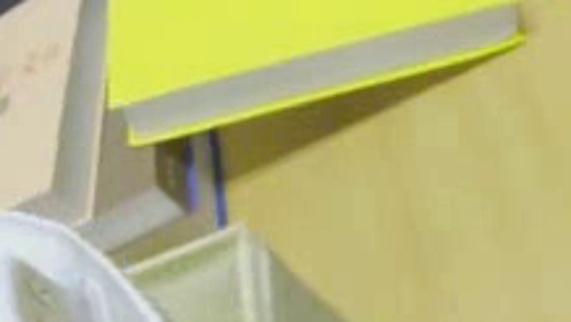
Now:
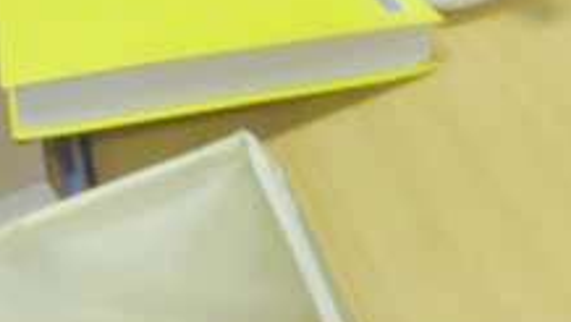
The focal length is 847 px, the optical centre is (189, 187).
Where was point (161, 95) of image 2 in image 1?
[254, 96]
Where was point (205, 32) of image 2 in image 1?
[291, 32]
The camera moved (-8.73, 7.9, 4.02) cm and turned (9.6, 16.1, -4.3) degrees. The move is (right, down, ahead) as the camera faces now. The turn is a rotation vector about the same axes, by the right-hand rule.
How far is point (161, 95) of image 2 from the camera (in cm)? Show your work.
In image 1: (254, 96)
Lens distortion: too large to triangulate
Estimated depth ≈ 46.2 cm
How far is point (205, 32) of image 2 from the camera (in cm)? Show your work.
In image 1: (291, 32)
Lens distortion: too large to triangulate
Estimated depth ≈ 47.8 cm
